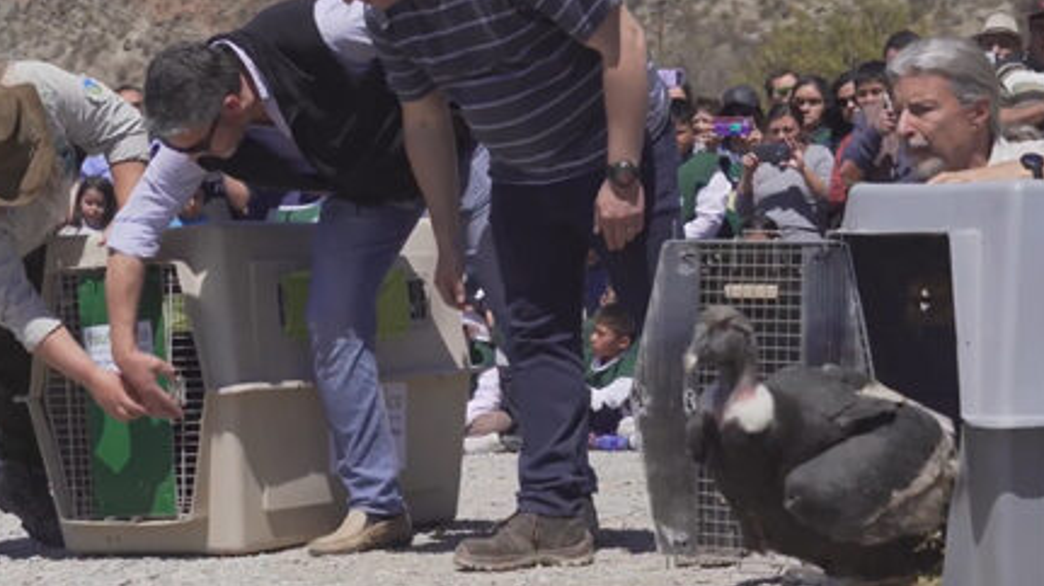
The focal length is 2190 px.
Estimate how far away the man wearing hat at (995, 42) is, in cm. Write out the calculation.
Edges: (987, 16), (1017, 58)
True size ≈ 25.1 cm
Apparent size = √((1017 - 987)² + (58 - 16)²) = 52 px
Distance from the camera = focal length · true size / apparent size = 2190 · 25.1 / 52 = 1057.1 cm
